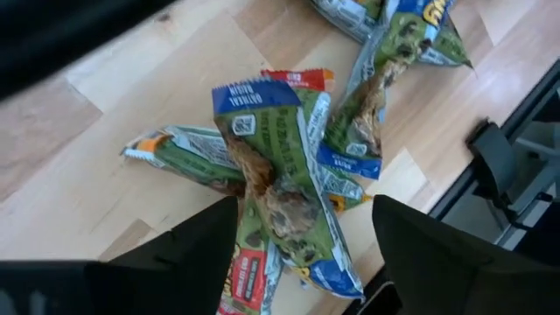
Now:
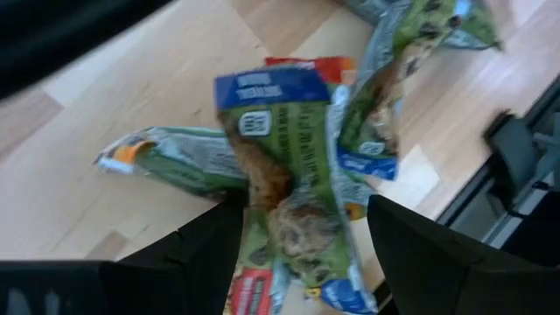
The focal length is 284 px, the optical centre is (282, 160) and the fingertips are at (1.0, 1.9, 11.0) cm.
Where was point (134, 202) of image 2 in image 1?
[155, 194]
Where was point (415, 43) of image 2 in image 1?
[393, 60]
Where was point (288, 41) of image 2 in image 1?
[288, 59]
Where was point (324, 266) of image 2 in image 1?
[309, 247]
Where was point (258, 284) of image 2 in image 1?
[254, 264]
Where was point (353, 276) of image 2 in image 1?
[338, 257]
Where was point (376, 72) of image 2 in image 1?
[361, 83]
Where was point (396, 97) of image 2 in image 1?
[380, 105]
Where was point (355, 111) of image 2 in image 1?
[342, 116]
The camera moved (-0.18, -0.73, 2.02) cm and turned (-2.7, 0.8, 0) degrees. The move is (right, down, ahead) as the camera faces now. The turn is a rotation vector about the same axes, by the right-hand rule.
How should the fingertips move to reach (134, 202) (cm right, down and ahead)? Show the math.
Same point in image 1: (155, 194)
Lens distortion: small
Corrected for the turn = (155, 194) rotated by (2.7, -0.8, 0) degrees = (151, 181)
Parallax in y = 181 − 202 = -21 px
Pixels from centre = 181 − 160 = 21 px
Depth = (focal length × move down − pixels from centre × move ahead) / parallax = (284 × (-0.73) − 21 × 2.02) / (-21) = (-207.32 − 42.42) / (-21) = -249.74 / (-21) = 11.9 cm
Right of the camera = (x − centre x) × depth / focal length = (134 − 282) × 11.9 / 284 = -6.2 cm
Down from the camera = (y − centre y) × depth / focal length = (202 − 160) × 11.9 / 284 = 1.8 cm
From the fingertips = (right, down, depth) − fingertips = (-6.2, 1.8, 11.9) − (1.0, 1.9, 11.0) = (-7.2, -0.1, 0.9) cm
Between the fingers? no
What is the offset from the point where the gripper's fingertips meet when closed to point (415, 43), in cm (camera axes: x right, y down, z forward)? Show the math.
Same point in image 1: (393, 60)
Lens distortion: small
Corrected for the turn = (393, 60) rotated by (2.7, -0.8, 0) degrees = (390, 45)
Parallax in x = 390 − 415 = -25 px
Pixels from centre = 390 − 282 = 108 px
Depth = (focal length × move right − pixels from centre × move ahead) / parallax = (284 × (-0.18) − 108 × 2.02) / (-25) = (-51.12 − 218.16) / (-25) = -269.28 / (-25) = 10.8 cm
Right of the camera = (x − centre x) × depth / focal length = (415 − 282) × 10.8 / 284 = 5.1 cm
Down from the camera = (y − centre y) × depth / focal length = (43 − 160) × 10.8 / 284 = -4.4 cm
From the fingertips = (right, down, depth) − fingertips = (5.1, -4.4, 10.8) − (1.0, 1.9, 11.0) = (4.1, -6.3, -0.2) cm
Between the fingers? no
